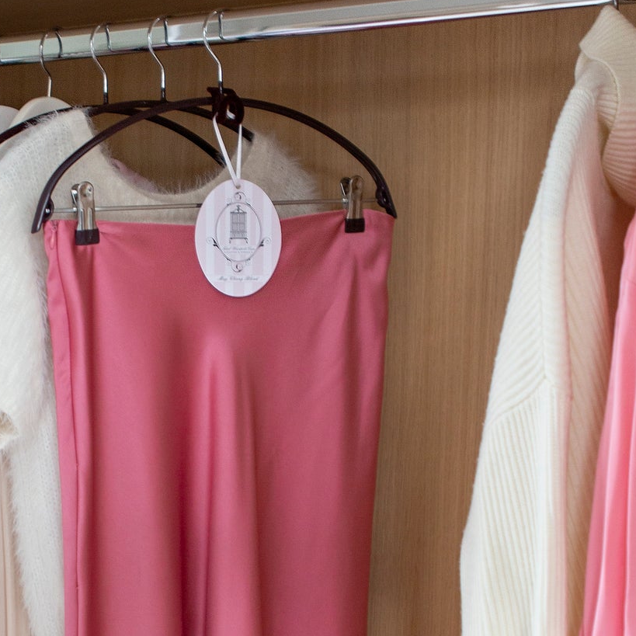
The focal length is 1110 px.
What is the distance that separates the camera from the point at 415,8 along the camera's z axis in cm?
90

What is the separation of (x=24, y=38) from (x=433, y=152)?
1.44 feet

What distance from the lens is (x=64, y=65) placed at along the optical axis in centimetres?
136

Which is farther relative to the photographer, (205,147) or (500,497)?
(205,147)

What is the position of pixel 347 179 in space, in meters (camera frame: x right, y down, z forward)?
(0.03, -0.13, 1.02)

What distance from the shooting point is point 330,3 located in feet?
3.06

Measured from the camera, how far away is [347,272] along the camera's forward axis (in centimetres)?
102

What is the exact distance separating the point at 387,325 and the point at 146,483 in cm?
34

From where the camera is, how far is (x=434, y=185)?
1.19 meters

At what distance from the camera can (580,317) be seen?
77cm

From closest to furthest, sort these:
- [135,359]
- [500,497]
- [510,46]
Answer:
[500,497] < [135,359] < [510,46]

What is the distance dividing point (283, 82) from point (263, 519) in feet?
1.66

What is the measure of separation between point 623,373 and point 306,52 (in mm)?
655

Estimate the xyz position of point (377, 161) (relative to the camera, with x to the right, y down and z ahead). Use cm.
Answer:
(6, -17, 122)

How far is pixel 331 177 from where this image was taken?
4.07 feet

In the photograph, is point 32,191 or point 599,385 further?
point 32,191

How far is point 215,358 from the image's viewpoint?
96 centimetres

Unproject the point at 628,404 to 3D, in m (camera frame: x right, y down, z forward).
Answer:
(0.19, 0.05, 0.70)

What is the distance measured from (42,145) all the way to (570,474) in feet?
1.77

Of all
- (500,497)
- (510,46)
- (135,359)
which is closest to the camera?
(500,497)

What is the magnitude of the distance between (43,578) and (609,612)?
52 centimetres

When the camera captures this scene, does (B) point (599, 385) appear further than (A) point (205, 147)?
No

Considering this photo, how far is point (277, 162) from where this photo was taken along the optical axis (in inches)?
43.4
